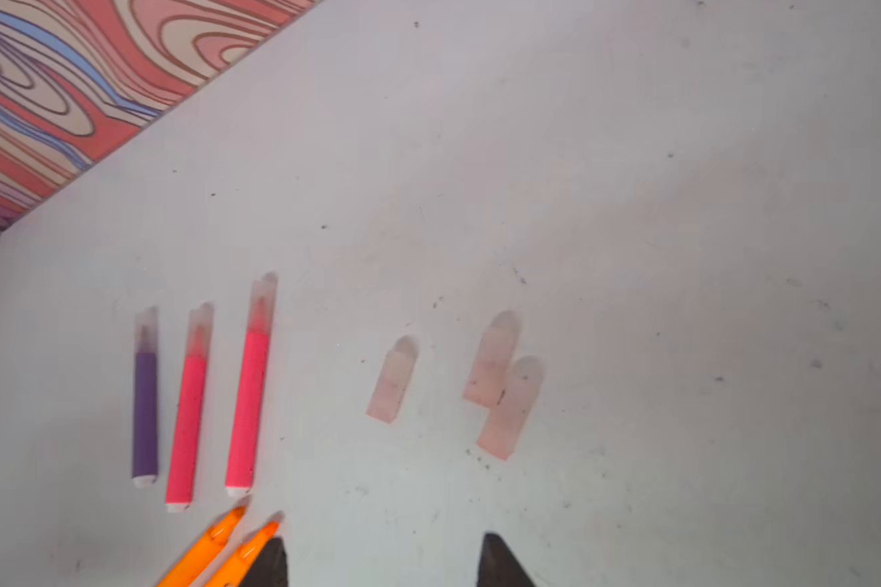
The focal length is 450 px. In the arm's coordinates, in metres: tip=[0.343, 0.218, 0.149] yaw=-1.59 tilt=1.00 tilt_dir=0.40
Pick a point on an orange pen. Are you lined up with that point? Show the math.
Orange pen: pixel (210, 545)
Going straight down, the gripper lands at: (529, 532)
Error right in the picture ≈ -0.186 m
Error up in the picture ≈ -0.010 m
Picture right, in the arm's axes = (cos(yaw), sin(yaw)) = (cos(-1.59), sin(-1.59)) = (-0.019, -1.000)
Picture up, in the arm's axes = (-sin(yaw), cos(yaw)) = (1.000, -0.019)
Move = error right × picture right + error up × picture up = -0.186 × (-0.019, -1.000) + (-0.010) × (1.000, -0.019) = (-0.006, 0.186) m
New position = tip + move = (0.343, 0.218) + (-0.006, 0.186) = (0.337, 0.404) m
Distance to move = √((-0.006)² + 0.186²) = 0.186 m
Lined up (within 0.02 m)? 0.186 ≥ 0.02, so no
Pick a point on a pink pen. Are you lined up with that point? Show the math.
Pink pen: pixel (180, 493)
Going straight down, the gripper lands at: (529, 532)
Error right in the picture ≈ -0.221 m
Error up in the picture ≈ 0.019 m
Picture right, in the arm's axes = (cos(yaw), sin(yaw)) = (cos(-1.59), sin(-1.59)) = (-0.019, -1.000)
Picture up, in the arm's axes = (-sin(yaw), cos(yaw)) = (1.000, -0.019)
Move = error right × picture right + error up × picture up = -0.221 × (-0.019, -1.000) + 0.019 × (1.000, -0.019) = (0.023, 0.221) m
New position = tip + move = (0.343, 0.218) + (0.023, 0.221) = (0.366, 0.439) m
Distance to move = √(0.023² + 0.221²) = 0.222 m
Lined up (within 0.02 m)? 0.222 ≥ 0.02, so no
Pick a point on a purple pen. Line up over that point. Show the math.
Purple pen: pixel (144, 362)
Going straight down, the gripper lands at: (529, 532)
Error right in the picture ≈ -0.284 m
Error up in the picture ≈ 0.112 m
Picture right, in the arm's axes = (cos(yaw), sin(yaw)) = (cos(-1.59), sin(-1.59)) = (-0.019, -1.000)
Picture up, in the arm's axes = (-sin(yaw), cos(yaw)) = (1.000, -0.019)
Move = error right × picture right + error up × picture up = -0.284 × (-0.019, -1.000) + 0.112 × (1.000, -0.019) = (0.117, 0.282) m
New position = tip + move = (0.343, 0.218) + (0.117, 0.282) = (0.460, 0.500) m
Distance to move = √(0.117² + 0.282²) = 0.305 m
Already lined up (within 0.02 m)? 0.305 ≥ 0.02, so no
